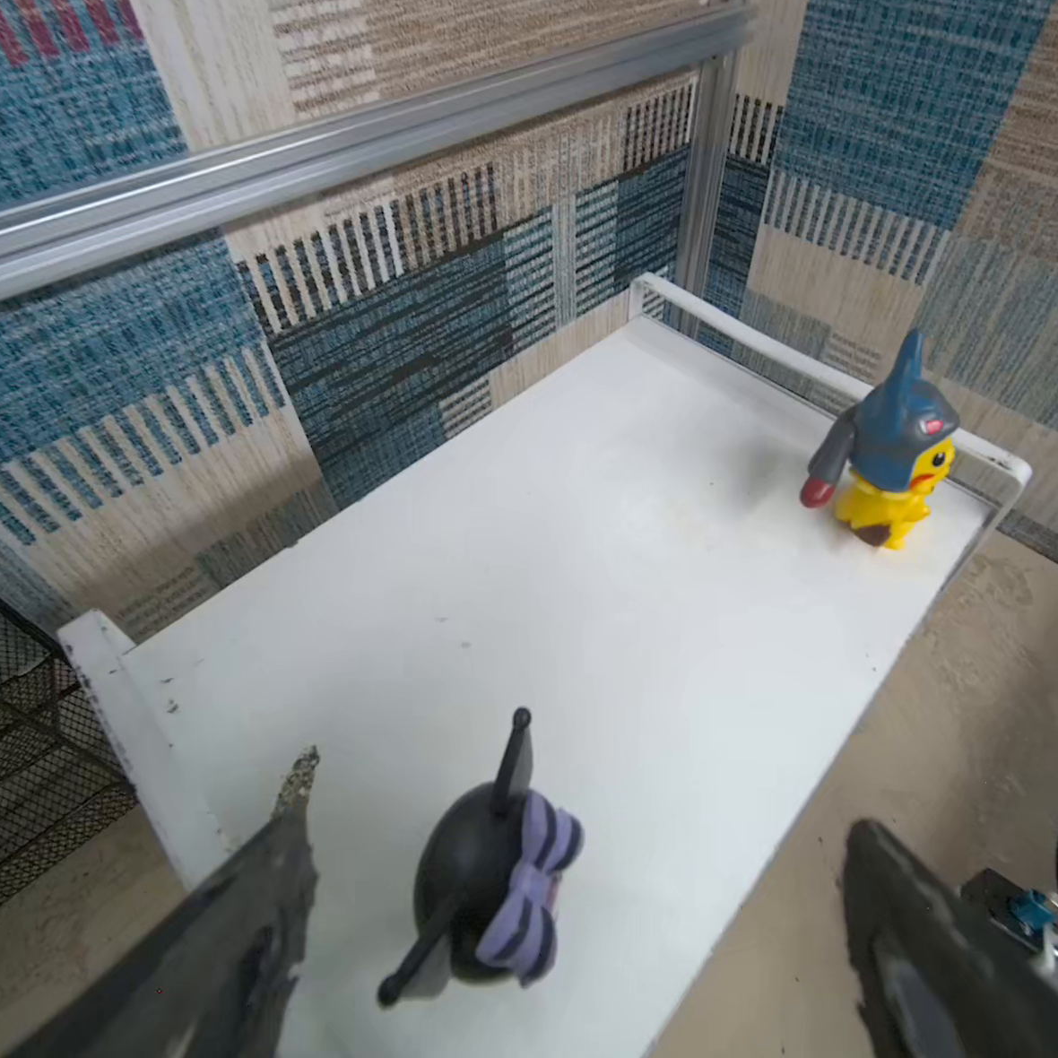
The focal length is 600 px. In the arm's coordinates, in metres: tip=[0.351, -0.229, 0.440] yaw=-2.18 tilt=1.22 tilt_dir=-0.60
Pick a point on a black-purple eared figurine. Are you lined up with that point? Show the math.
Black-purple eared figurine: pixel (489, 892)
Going straight down, the gripper lands at: (581, 964)
Gap right in the image ≈ -0.017 m
Gap up in the image ≈ 0.003 m
Image right, in the arm's axes = (cos(yaw), sin(yaw)) = (cos(-2.18), sin(-2.18)) = (-0.572, -0.820)
Image up, in the arm's axes = (-sin(yaw), cos(yaw)) = (0.820, -0.572)
Move = gap right × image right + gap up × image up = -0.017 × (-0.572, -0.820) + 0.003 × (0.820, -0.572) = (0.012, 0.012) m
Goal = tip + move = (0.351, -0.229) + (0.012, 0.012) = (0.363, -0.217) m
Distance to move = √(0.012² + 0.012²) = 0.017 m
Lined up (within 0.02 m)? 0.017 < 0.02, so yes
